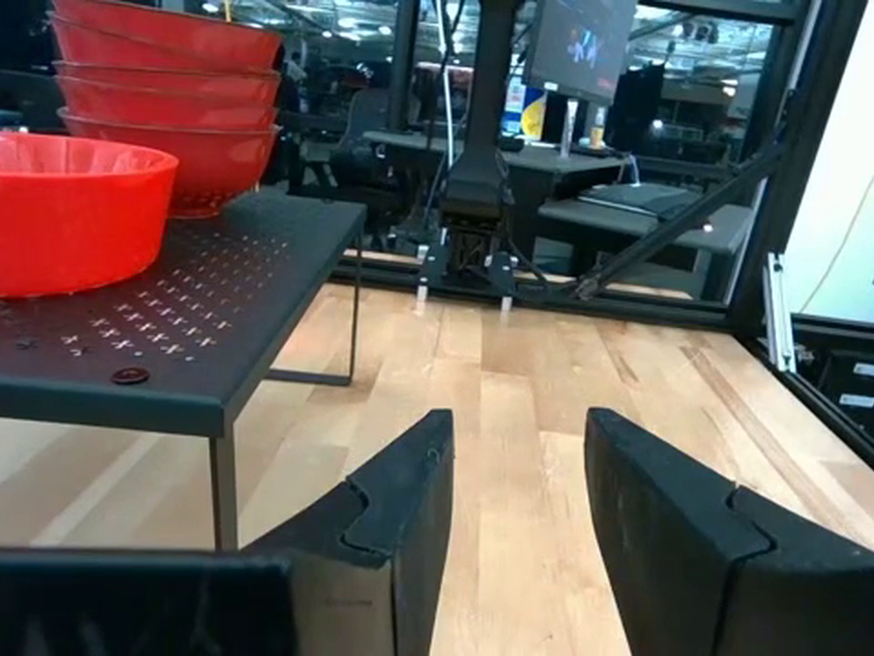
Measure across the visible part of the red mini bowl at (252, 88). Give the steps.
Physical size ≈ 10.4 cm
Edge pixels: (78, 79), (278, 89)
Size in the image = sqrt((278 - 78)^2 + (89 - 79)^2) = 200 px
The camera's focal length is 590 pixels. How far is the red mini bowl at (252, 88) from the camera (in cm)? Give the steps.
Distance from the camera = focal length * physical size / size in the image = 590 * 10.4 / 200 = 30.7 cm
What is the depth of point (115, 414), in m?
0.156
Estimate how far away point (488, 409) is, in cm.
50.0
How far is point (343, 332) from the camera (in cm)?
61.5
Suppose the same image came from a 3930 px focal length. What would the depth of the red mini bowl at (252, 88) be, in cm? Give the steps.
Distance from the camera = focal length * physical size / size in the image = 3930 * 10.4 / 200 = 204.4 cm
